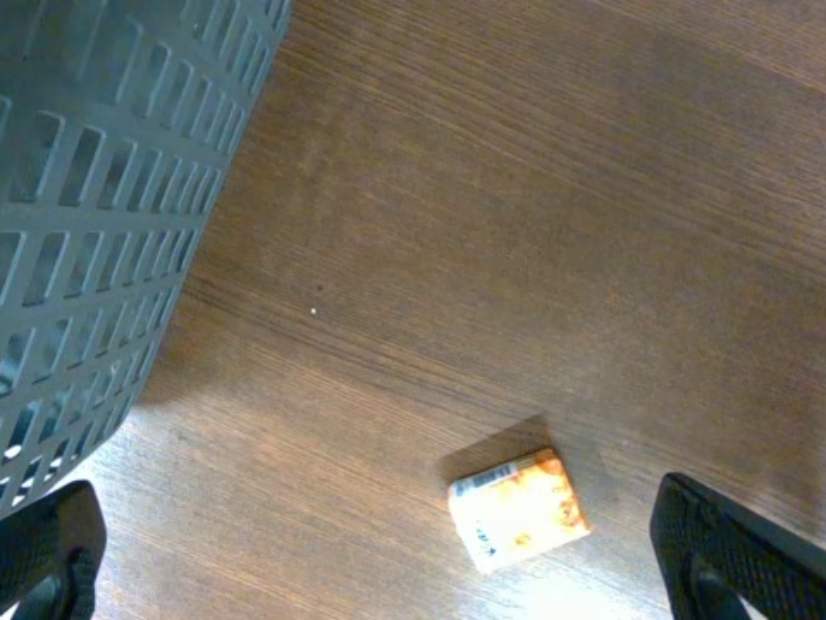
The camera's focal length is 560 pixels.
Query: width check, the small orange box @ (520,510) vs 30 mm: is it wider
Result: yes
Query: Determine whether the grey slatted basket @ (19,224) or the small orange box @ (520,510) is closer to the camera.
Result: That's the grey slatted basket.
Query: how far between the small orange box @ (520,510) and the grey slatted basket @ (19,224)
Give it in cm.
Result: About 30.8 cm, straight-line.
